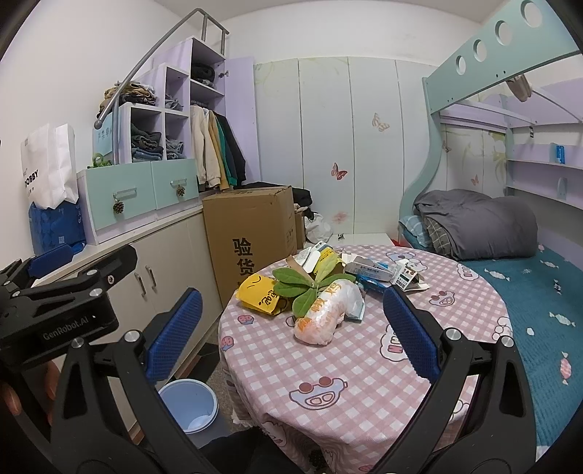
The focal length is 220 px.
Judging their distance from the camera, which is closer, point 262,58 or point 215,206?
point 215,206

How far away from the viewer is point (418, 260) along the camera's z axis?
0.514 m

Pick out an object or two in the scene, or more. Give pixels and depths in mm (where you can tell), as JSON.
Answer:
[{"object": "bin", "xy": [187, 405]}, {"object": "plastic bag", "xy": [324, 313], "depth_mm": 300}]

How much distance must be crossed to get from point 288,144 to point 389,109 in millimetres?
848

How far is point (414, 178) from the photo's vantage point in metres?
1.552

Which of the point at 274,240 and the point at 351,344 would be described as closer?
the point at 351,344

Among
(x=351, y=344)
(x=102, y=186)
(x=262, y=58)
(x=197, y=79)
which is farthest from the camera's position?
(x=262, y=58)

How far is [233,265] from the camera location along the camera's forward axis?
1211mm

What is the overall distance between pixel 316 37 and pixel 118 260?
80.47 inches

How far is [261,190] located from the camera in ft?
3.951

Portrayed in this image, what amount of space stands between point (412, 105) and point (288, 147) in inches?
41.71

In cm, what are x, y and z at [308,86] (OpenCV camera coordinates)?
(12.3, -106.9, 152.0)

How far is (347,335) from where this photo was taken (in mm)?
304

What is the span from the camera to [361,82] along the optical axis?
143.6cm

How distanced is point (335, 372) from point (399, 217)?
1641 mm

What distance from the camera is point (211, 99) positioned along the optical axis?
155.2 centimetres

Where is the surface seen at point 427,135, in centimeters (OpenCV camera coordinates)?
(105.9, -69.9, 143.5)

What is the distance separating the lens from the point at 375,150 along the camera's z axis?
1561 millimetres
